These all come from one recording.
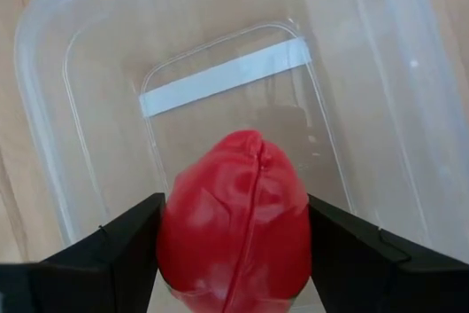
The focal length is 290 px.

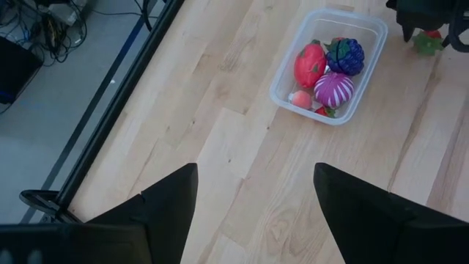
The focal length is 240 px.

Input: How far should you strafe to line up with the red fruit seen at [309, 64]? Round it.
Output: right: 4 inches
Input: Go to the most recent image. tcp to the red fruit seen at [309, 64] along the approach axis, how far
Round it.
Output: approximately 11 inches
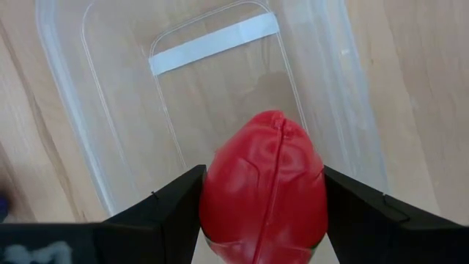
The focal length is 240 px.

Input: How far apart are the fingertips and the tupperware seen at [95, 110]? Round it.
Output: approximately 5 inches
